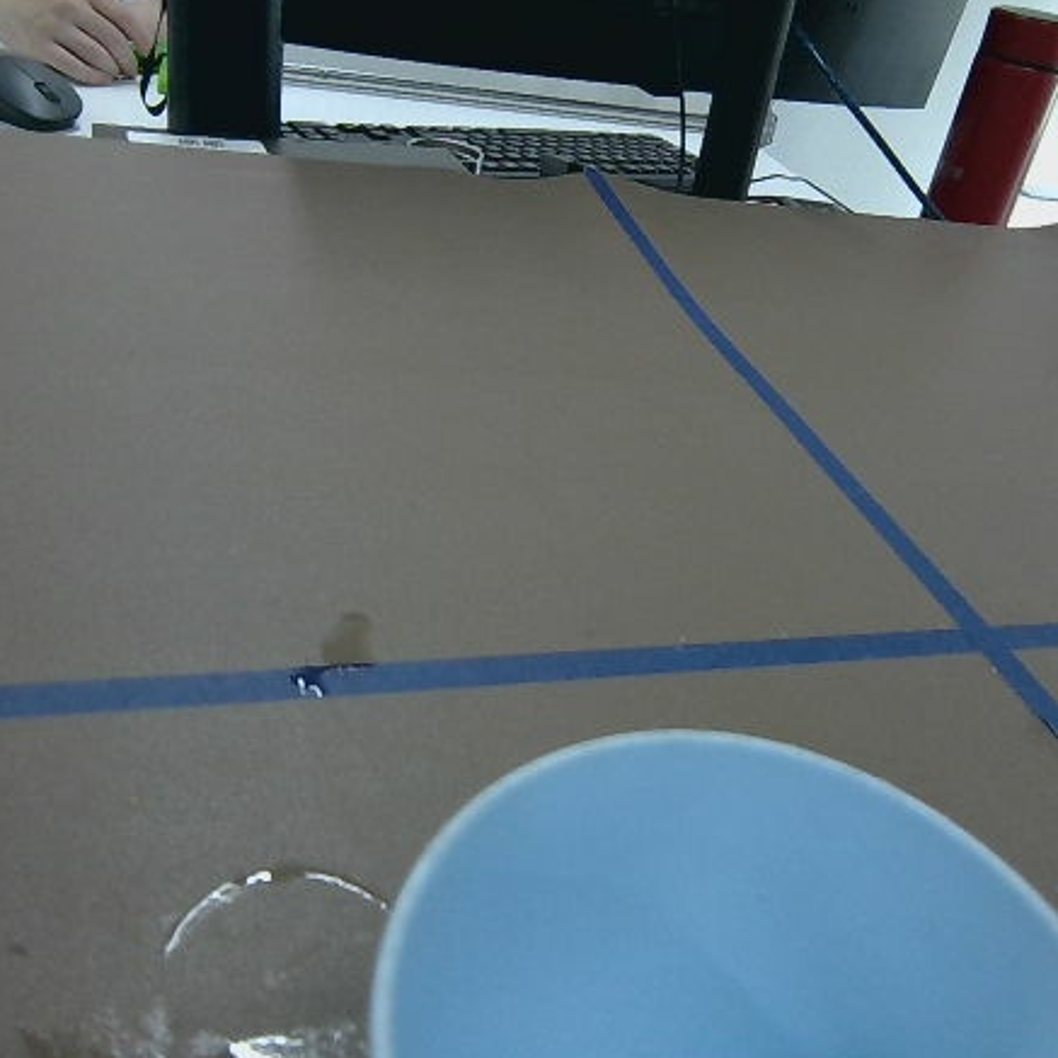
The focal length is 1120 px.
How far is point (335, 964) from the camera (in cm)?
19.5
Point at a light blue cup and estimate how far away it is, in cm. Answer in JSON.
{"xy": [657, 899], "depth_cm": 14.5}
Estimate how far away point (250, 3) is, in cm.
67.3
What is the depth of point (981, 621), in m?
0.33
